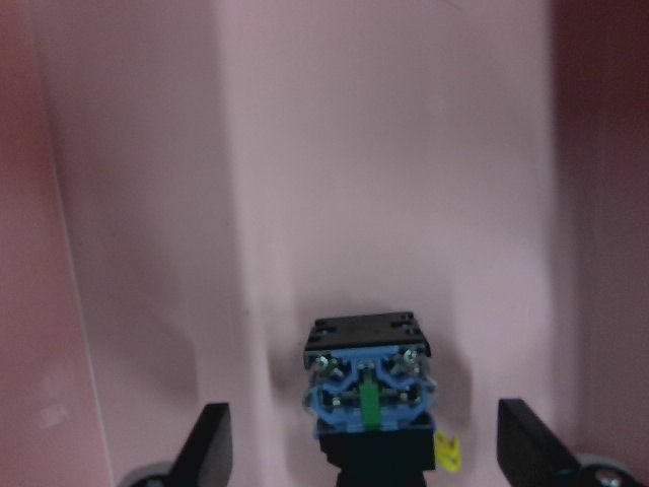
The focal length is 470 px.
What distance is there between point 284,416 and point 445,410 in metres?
0.05

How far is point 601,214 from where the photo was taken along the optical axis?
0.463 ft

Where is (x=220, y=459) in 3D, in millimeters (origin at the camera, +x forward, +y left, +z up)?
(143, 32, -65)

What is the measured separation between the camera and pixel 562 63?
0.441ft

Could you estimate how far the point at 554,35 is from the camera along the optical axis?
133 millimetres

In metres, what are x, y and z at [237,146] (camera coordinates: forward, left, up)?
(0.146, 0.027, 0.031)

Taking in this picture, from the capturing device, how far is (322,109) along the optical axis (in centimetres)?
14.2

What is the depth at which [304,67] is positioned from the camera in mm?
141

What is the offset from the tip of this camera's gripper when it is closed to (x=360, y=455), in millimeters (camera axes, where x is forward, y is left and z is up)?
(-31, 3, 0)

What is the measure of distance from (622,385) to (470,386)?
48mm

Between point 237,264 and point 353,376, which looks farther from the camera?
point 237,264

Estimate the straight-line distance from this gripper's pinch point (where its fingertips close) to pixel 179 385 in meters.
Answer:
0.06

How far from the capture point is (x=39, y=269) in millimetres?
146

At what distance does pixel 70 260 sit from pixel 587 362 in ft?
0.56

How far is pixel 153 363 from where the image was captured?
16.0 centimetres

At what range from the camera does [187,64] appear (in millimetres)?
143

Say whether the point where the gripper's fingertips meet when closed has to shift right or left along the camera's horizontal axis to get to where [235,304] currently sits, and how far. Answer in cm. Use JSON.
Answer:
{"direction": "left", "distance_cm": 4.2}

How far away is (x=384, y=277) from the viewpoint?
150 millimetres

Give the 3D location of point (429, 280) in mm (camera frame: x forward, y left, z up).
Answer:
(149, -33, -11)

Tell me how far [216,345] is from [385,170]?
8.0 cm

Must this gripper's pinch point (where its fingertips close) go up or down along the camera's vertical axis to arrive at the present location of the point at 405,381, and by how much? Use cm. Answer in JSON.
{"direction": "up", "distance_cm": 2.1}

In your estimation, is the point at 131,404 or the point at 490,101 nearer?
the point at 490,101

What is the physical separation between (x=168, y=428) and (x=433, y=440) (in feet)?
0.30

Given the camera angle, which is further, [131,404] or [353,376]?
[131,404]

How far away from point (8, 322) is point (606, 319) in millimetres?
179
